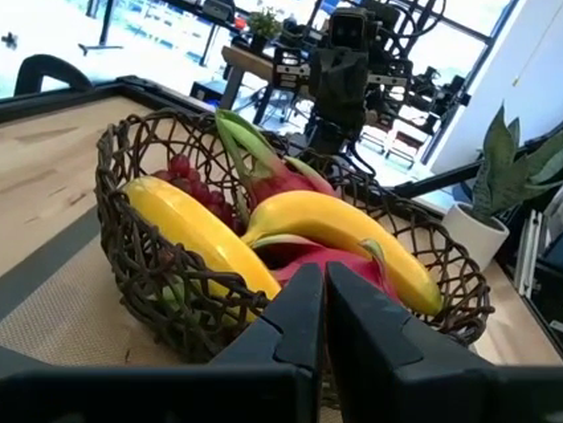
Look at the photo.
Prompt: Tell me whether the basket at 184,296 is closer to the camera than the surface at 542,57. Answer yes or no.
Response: yes

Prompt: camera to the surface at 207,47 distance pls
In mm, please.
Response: 3616 mm

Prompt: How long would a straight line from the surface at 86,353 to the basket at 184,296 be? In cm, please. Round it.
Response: 11 cm

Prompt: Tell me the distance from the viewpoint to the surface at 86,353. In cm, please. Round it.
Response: 27 cm

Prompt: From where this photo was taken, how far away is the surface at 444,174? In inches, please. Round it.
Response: 29 in

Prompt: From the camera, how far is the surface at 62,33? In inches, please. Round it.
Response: 144 in

